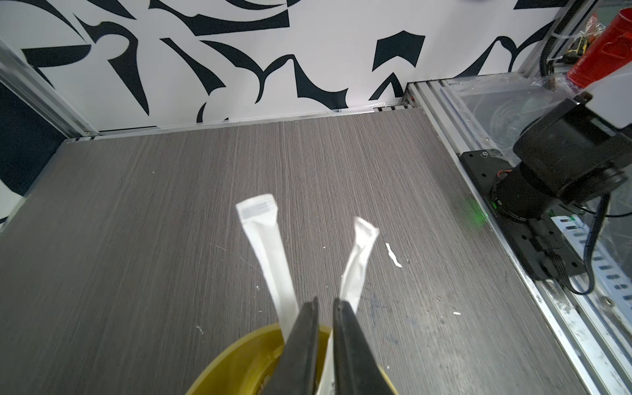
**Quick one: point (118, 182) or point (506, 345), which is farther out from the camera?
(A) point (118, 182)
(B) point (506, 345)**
(A) point (118, 182)

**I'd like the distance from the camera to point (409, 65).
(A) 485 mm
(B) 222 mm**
(A) 485 mm

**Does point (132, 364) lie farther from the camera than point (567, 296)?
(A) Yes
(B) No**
(B) No

